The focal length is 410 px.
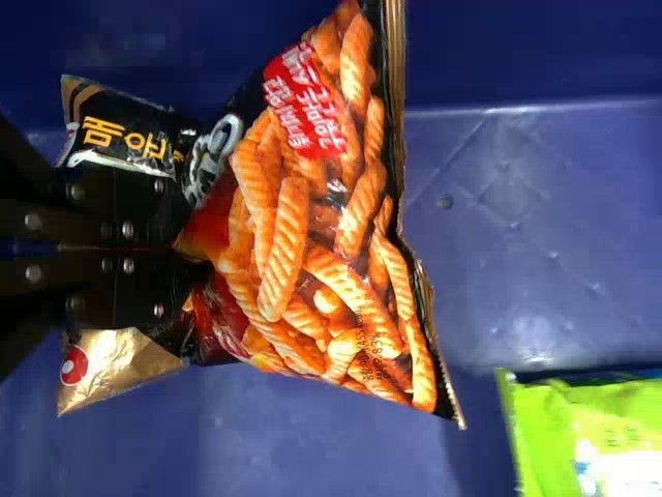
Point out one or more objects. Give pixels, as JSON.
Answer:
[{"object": "snack bag", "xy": [322, 249]}]

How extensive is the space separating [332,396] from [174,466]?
0.084m

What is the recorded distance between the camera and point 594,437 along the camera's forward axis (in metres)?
0.158

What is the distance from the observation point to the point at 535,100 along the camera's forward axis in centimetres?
22.4

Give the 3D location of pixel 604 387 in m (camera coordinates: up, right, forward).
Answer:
(-0.059, 0.112, 0.168)

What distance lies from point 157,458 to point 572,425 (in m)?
0.189

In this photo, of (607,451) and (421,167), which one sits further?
(421,167)

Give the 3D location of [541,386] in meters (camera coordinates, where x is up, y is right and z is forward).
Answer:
(-0.060, 0.087, 0.171)

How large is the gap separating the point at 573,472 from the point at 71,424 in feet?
0.762

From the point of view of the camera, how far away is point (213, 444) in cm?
19.9

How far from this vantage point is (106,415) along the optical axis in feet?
0.674

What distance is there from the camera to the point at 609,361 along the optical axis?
0.197 meters

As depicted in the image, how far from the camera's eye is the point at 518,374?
7.81 inches

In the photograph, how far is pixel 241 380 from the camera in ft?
0.673

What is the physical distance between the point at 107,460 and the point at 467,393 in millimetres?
181

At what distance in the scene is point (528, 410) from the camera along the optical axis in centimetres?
16.8
